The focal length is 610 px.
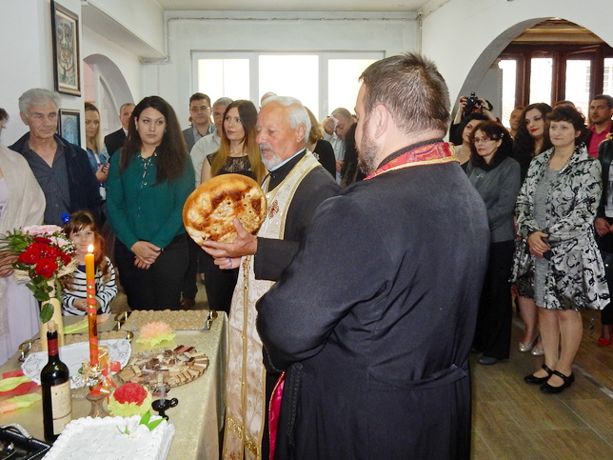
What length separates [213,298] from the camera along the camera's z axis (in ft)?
11.0

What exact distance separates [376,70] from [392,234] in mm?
404

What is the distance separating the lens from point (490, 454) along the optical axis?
10.0ft

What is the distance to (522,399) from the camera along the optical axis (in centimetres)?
372

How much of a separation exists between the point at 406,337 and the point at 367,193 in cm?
33

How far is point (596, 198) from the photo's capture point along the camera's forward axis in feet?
11.5

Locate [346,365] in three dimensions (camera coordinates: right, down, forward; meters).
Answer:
(0.09, 0.31, 1.40)

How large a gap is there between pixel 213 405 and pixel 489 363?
2898mm

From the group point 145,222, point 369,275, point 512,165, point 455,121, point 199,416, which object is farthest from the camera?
point 455,121

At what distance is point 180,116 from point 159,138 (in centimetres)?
604

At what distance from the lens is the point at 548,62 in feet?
33.8

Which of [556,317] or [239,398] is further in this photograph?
[556,317]

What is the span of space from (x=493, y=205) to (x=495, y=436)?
1506 millimetres

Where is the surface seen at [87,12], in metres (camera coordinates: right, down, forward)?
(-1.86, -1.84, 5.13)

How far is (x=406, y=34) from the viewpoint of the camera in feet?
30.1

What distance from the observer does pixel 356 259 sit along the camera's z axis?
1.23m

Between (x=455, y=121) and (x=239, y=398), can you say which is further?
(x=455, y=121)

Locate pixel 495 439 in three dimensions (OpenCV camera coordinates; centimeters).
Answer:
(98, 109, 322)

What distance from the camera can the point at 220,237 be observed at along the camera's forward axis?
6.86ft

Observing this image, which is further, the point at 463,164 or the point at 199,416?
the point at 463,164

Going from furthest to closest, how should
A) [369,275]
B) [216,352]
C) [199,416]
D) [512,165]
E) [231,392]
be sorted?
[512,165] → [231,392] → [216,352] → [199,416] → [369,275]

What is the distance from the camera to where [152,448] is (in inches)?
51.8

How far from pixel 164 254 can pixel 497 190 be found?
7.18 ft
